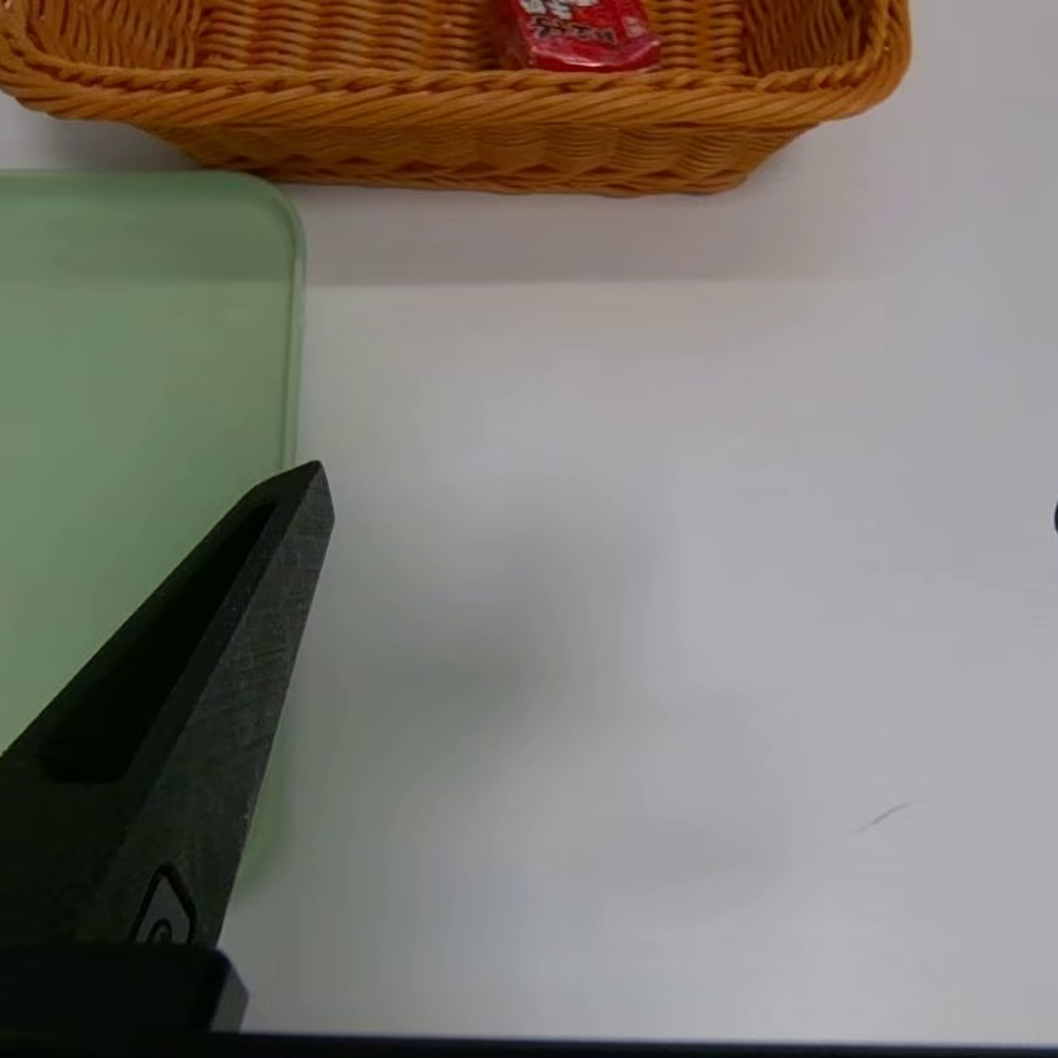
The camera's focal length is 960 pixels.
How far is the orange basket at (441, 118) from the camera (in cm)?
30.0
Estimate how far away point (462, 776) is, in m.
0.312
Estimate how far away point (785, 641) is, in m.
0.332
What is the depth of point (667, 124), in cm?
31.2
